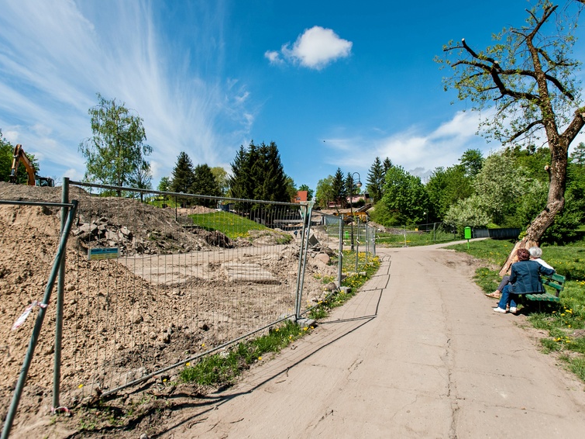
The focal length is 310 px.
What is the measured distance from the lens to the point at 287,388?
354cm

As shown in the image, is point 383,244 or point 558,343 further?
point 383,244

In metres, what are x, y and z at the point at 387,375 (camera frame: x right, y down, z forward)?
(1.16, 1.88, 3.75)

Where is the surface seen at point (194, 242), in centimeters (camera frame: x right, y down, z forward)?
(-417, 98, 1376)

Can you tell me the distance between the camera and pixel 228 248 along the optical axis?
623 centimetres

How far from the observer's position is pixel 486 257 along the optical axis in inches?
604

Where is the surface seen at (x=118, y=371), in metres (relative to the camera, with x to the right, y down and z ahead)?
(-1.95, 1.70, 3.63)

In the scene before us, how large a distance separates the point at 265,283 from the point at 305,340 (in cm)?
352

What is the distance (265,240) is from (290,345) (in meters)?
2.85

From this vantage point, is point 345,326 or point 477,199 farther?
point 477,199

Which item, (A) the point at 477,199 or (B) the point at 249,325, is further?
(A) the point at 477,199

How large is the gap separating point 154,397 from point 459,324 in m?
5.08

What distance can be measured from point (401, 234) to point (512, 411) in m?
35.9

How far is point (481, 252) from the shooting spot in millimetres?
17680

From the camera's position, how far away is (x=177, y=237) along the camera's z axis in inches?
587

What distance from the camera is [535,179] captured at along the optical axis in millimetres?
41985

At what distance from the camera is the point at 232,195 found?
161 ft

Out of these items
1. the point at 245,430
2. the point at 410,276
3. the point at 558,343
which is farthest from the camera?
the point at 410,276

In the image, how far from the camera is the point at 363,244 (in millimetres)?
17846

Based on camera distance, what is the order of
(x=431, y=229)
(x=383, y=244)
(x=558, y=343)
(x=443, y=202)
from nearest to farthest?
(x=558, y=343) < (x=383, y=244) < (x=431, y=229) < (x=443, y=202)

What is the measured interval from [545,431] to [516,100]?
1123cm

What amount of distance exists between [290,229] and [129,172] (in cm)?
3280

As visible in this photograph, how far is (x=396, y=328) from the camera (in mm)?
5490
